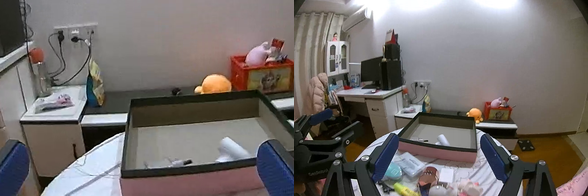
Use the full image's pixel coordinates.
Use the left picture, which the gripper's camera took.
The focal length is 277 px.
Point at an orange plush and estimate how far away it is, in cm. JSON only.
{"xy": [212, 84], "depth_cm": 125.7}
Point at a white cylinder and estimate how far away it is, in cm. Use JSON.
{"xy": [232, 148], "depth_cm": 37.1}
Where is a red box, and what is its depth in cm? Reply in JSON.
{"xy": [266, 74], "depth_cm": 131.4}
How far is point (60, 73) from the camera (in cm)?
152.6
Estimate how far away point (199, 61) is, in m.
1.519
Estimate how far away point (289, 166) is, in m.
0.085
